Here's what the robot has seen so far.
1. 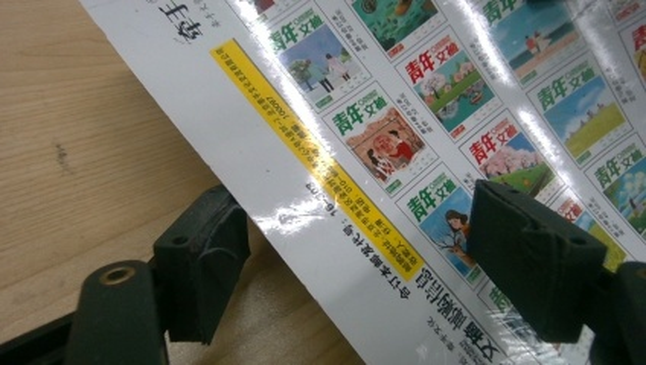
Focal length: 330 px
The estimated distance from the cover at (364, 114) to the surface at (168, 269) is 7.0 cm.
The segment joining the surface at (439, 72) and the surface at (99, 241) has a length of 13.0 cm.
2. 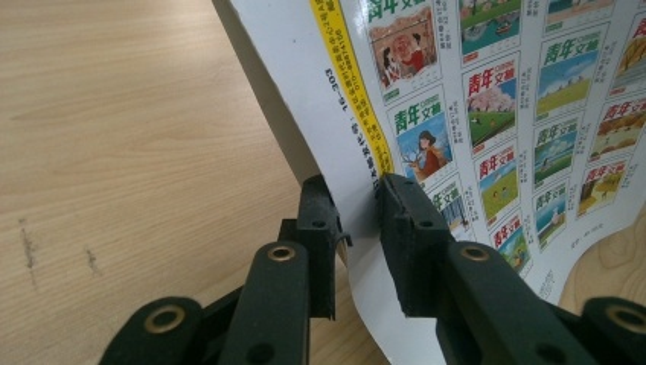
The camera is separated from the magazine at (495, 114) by 14.9 cm.
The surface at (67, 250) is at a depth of 15.1 cm.
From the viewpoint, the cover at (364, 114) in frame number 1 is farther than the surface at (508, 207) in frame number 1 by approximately 2.7 cm.
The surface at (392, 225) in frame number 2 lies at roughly 9.0 cm from the camera.
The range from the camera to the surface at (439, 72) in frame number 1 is 11.6 cm.
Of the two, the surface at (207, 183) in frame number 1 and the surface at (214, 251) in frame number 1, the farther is the surface at (207, 183) in frame number 1.
